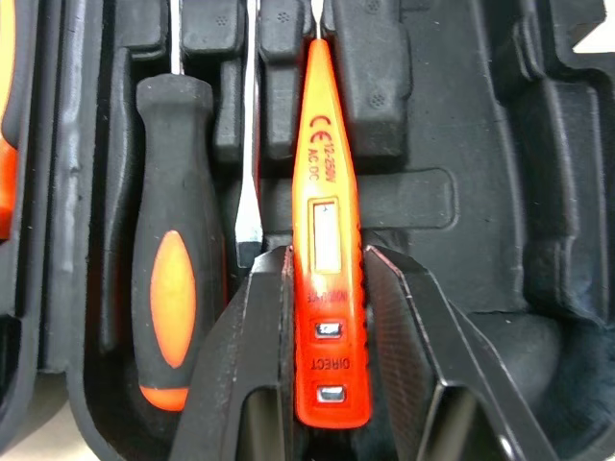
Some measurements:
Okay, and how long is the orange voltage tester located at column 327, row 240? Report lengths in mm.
104 millimeters

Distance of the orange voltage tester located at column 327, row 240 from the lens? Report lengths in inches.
3.8 inches

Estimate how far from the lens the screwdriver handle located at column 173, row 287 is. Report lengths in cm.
9.0 centimeters

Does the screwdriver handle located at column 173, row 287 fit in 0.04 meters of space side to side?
yep

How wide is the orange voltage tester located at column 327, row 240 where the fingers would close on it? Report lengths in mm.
17 millimeters

